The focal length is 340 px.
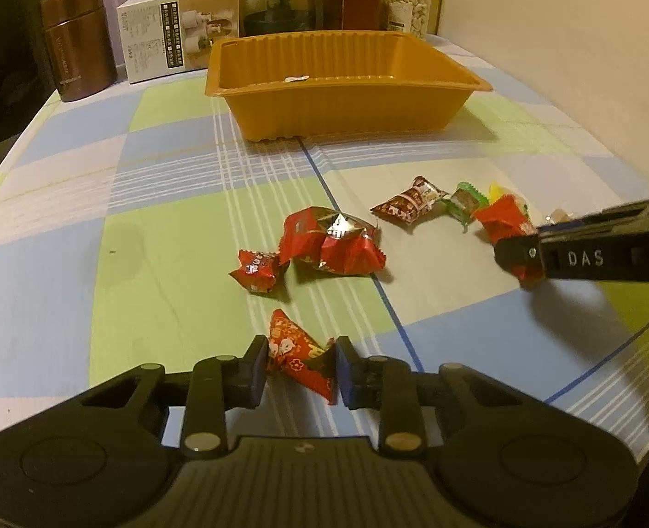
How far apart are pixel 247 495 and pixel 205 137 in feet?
1.061

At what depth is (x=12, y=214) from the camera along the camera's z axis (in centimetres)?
22.7

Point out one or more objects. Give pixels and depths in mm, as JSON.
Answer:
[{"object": "small red candy", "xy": [298, 357], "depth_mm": 141}]

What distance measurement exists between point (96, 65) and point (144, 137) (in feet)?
0.824

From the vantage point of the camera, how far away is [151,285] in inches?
7.56

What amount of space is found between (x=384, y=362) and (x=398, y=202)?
152 millimetres

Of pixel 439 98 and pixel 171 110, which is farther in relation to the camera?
pixel 171 110

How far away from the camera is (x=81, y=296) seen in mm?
182

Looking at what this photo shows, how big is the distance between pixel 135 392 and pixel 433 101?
32.1 cm

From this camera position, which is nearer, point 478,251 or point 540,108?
point 478,251

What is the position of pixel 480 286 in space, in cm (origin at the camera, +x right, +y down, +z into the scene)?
(9.9, 1.4, 20.3)

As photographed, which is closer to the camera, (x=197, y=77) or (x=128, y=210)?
(x=128, y=210)

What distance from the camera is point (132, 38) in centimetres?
36.2

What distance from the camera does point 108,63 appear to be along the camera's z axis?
400mm

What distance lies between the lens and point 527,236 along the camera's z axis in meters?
0.174

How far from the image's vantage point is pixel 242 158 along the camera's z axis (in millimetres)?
282

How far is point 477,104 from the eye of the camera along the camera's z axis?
1.297 ft

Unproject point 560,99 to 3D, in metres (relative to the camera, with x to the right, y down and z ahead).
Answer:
(0.406, -0.275, 0.433)
